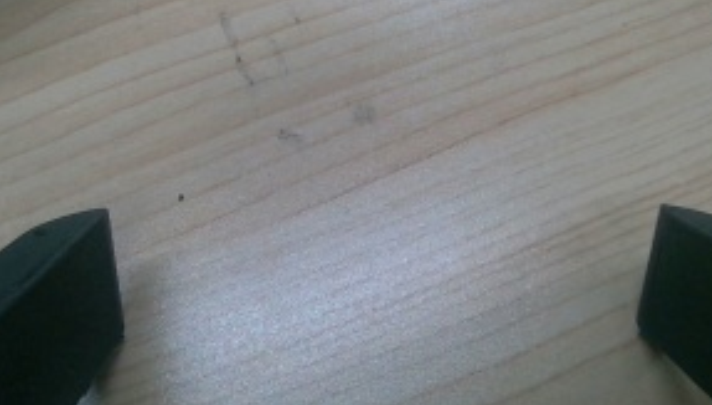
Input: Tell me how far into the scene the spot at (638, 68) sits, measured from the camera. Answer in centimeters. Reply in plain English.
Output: From the lens, the spot at (638, 68) is about 13.0 centimeters away.
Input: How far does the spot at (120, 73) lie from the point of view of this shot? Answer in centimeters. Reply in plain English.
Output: The distance between the lens and the spot at (120, 73) is 12.4 centimeters.
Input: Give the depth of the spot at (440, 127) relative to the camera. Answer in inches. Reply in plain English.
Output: Seen from the camera, the spot at (440, 127) lies at a depth of 4.8 inches.
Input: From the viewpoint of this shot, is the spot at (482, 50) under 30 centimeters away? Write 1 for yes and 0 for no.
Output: 1
